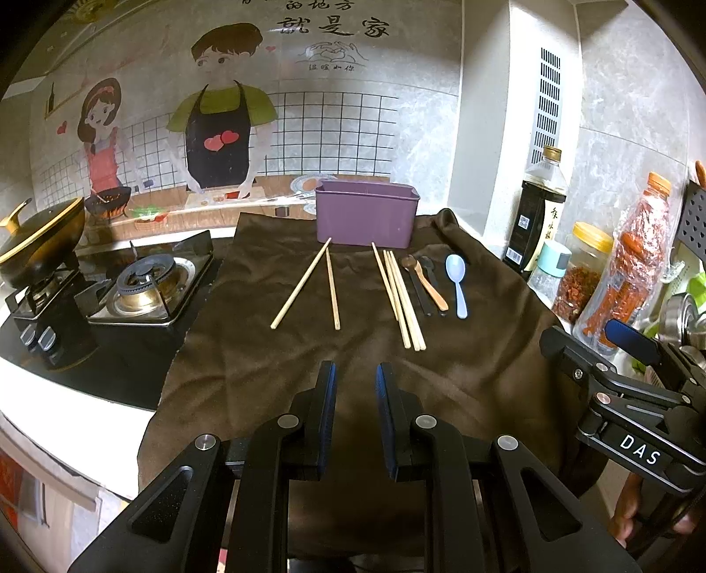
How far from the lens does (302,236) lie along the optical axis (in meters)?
0.528

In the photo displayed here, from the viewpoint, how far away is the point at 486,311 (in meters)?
0.361

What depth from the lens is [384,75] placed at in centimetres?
43.1

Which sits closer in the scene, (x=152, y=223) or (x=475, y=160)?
(x=475, y=160)

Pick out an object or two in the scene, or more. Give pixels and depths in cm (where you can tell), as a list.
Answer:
- gas stove (146, 286): 32.0 cm
- blue spoon (456, 266): 44.3 cm
- brown cloth (247, 361): 26.8 cm
- black pot (40, 238)
- purple utensil holder (366, 211): 46.7 cm
- wooden spoon (428, 286): 39.6 cm

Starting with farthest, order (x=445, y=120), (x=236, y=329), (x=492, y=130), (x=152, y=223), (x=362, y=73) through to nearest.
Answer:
1. (x=152, y=223)
2. (x=445, y=120)
3. (x=362, y=73)
4. (x=492, y=130)
5. (x=236, y=329)

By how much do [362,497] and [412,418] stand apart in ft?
0.464

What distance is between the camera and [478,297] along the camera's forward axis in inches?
15.38

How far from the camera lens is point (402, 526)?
145 millimetres

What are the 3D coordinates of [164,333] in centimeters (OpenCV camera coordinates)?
(-24.6, 4.7, 28.8)

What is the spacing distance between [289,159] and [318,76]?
20.1cm

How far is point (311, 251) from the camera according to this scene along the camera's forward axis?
0.469 metres

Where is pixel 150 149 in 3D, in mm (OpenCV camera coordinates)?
(-495, -360, 445)

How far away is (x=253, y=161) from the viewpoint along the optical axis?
0.519 metres

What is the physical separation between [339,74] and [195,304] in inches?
20.54

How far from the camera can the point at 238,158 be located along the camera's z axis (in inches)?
20.04

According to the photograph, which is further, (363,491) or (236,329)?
(236,329)

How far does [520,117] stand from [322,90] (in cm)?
39.3
